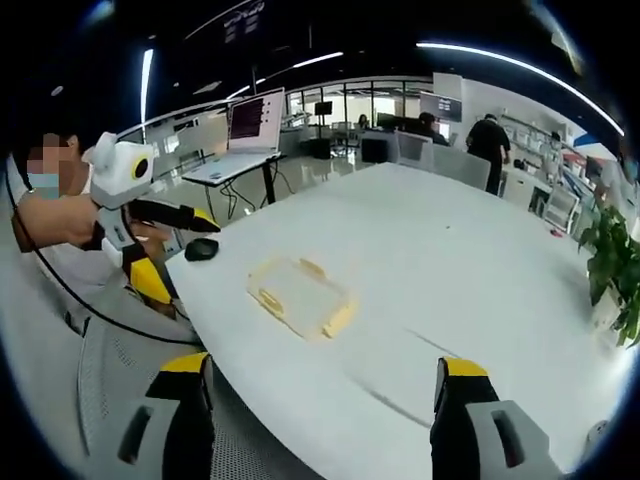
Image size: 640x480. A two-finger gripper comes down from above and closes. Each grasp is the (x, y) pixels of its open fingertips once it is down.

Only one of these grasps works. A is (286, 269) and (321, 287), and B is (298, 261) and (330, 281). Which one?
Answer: B

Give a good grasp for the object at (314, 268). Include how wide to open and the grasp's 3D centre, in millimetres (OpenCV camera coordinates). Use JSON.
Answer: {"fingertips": [[309, 281], [316, 260]], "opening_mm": 60, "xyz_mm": [-14, 27, 381]}

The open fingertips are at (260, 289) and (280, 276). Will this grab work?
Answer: No

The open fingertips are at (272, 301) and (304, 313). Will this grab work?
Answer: No

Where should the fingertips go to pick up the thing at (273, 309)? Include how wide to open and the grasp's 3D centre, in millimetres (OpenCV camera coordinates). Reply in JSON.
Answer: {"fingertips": [[259, 297], [286, 313]], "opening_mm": 60, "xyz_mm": [-76, 78, 318]}

